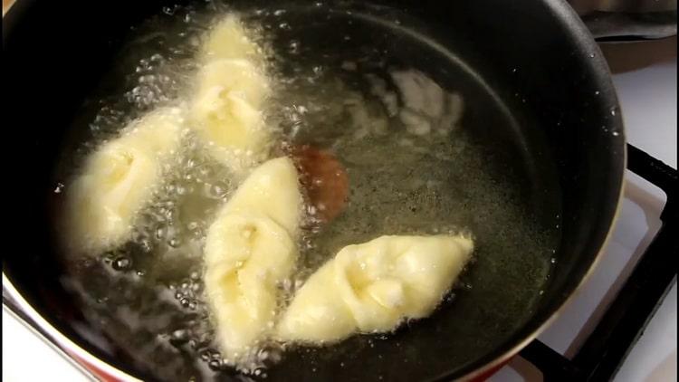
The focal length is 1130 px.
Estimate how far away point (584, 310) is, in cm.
46.9
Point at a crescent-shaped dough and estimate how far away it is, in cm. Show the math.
Position in the image: (252, 255)
Endpoints: (228, 358), (275, 159)
Size in the image = √((275 − 228)² + (358 − 159)²) = 204 px
Actual size ≈ 8.5 cm
Distance from the camera = focal length × actual size ÷ size in the image = 1130 × 8.5 ÷ 204 = 47.1 cm
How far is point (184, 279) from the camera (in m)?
0.471
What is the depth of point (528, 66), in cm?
53.4
